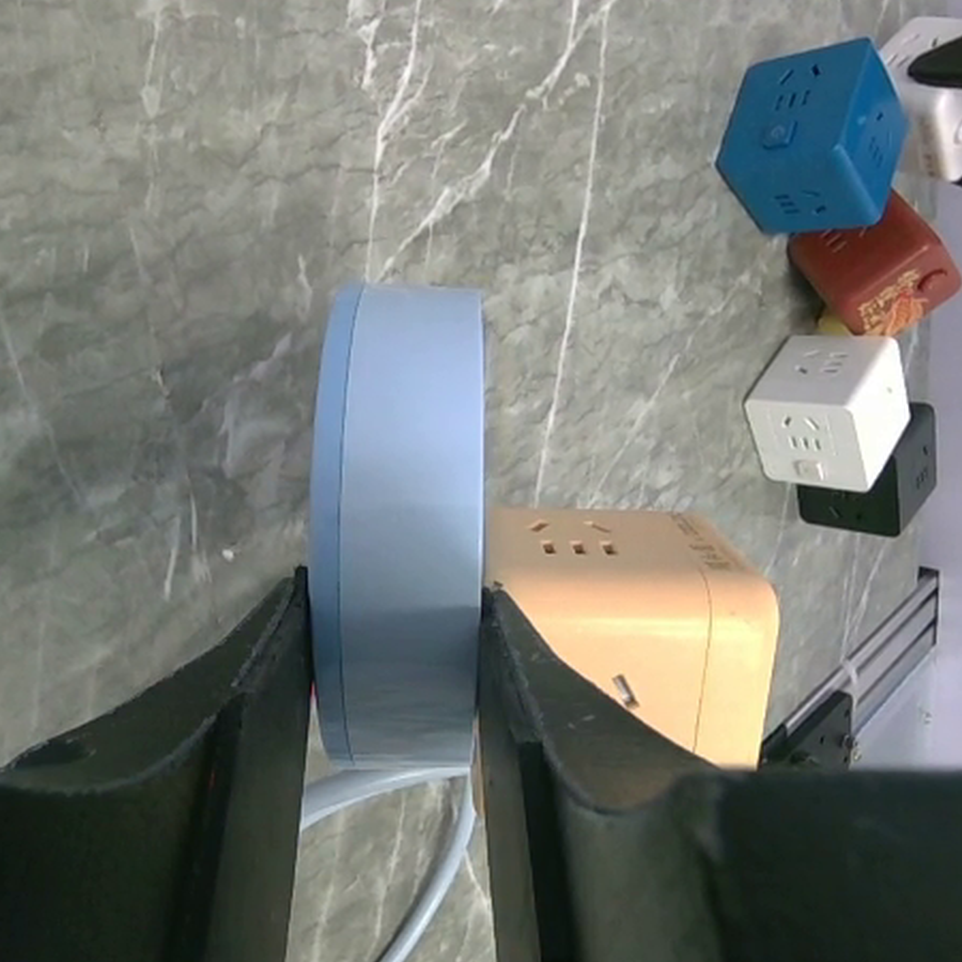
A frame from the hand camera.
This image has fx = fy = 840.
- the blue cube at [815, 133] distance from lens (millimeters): 367
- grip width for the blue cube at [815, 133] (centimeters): 9.0
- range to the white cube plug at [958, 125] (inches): 16.4
